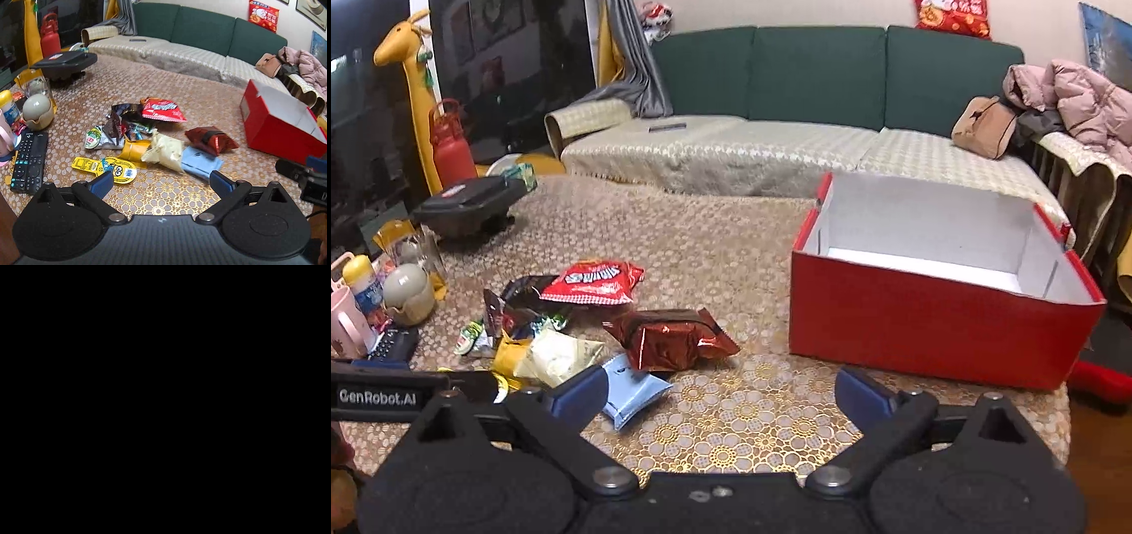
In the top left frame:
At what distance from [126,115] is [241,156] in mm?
277

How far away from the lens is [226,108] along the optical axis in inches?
18.06

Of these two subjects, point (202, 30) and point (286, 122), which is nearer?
point (286, 122)

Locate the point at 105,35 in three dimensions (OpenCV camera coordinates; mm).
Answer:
(-640, -1125, 1356)

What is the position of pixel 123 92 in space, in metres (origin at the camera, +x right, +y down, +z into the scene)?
(-0.121, -0.133, 0.456)

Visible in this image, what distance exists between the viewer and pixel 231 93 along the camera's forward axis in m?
0.550

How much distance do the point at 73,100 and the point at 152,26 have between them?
62.17 inches

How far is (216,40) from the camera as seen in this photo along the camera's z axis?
132.3cm

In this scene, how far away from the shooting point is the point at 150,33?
1506 millimetres

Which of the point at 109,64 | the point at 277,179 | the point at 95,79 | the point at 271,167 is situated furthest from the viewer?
the point at 109,64

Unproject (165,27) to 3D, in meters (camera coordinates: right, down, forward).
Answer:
(0.033, -1.236, 1.427)

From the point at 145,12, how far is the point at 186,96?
166.5cm

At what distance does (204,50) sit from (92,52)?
1134 mm

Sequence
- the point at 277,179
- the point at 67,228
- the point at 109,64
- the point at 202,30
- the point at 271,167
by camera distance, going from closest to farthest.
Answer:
the point at 67,228
the point at 277,179
the point at 271,167
the point at 109,64
the point at 202,30

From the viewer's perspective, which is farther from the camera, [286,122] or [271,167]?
[271,167]

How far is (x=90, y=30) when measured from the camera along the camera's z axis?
116.1 centimetres

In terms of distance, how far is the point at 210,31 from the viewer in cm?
129.2

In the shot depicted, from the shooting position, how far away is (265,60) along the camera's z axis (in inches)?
42.55

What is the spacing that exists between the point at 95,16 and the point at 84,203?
2.330 meters

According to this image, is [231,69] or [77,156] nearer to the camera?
[77,156]

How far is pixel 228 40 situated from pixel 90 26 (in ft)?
5.878

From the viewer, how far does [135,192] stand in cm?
24.2

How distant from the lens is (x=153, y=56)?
1.090 m
